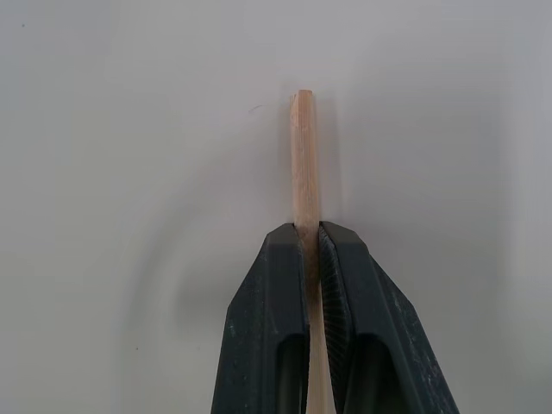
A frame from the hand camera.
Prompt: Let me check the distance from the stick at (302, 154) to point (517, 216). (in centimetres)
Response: 6.8 cm.

